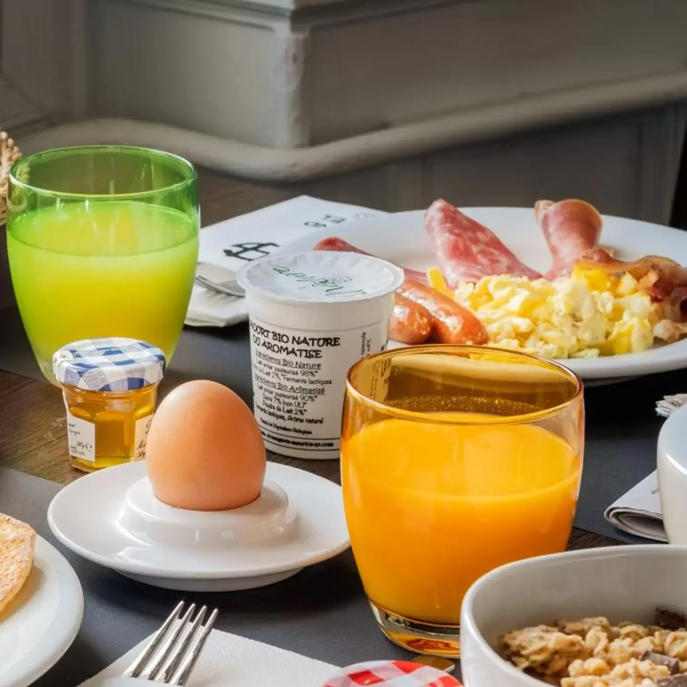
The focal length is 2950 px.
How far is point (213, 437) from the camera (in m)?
1.139
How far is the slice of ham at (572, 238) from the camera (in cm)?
141.7
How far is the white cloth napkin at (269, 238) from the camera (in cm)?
150.1
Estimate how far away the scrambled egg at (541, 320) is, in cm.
129.5
